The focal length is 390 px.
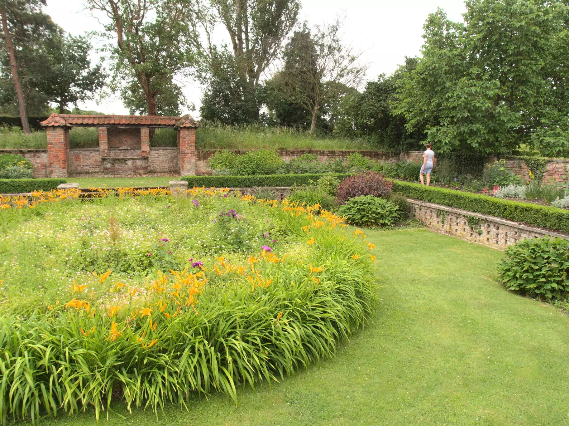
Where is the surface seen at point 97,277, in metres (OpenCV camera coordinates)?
(-1.74, 0.60, 3.64)

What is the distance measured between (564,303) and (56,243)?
5.83 m

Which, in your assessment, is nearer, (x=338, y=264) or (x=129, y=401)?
(x=129, y=401)

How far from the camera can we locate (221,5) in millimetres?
21256

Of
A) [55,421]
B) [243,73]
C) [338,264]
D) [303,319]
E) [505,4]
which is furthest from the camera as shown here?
[243,73]

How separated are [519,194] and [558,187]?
764 mm

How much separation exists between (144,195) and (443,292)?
5171mm

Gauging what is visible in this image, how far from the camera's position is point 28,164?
44.8 feet

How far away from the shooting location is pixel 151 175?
1548cm

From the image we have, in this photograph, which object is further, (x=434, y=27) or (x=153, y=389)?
(x=434, y=27)

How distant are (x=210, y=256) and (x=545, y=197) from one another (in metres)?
7.48

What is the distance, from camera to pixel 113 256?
4250 millimetres

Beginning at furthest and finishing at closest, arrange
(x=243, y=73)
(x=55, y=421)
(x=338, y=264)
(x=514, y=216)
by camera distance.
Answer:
(x=243, y=73) → (x=514, y=216) → (x=338, y=264) → (x=55, y=421)

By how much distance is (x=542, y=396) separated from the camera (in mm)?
2883

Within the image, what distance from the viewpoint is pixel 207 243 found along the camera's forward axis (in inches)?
189

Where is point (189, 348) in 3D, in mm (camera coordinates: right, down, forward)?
(-653, 939, 2685)

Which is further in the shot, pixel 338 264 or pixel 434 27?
pixel 434 27

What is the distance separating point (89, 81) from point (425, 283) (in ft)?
78.2

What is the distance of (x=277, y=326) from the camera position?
3010mm

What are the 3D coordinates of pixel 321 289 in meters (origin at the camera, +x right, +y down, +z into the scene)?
(0.34, 0.71, 3.59)

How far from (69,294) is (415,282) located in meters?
3.99

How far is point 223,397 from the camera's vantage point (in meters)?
2.72

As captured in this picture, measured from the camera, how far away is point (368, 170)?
12.8m
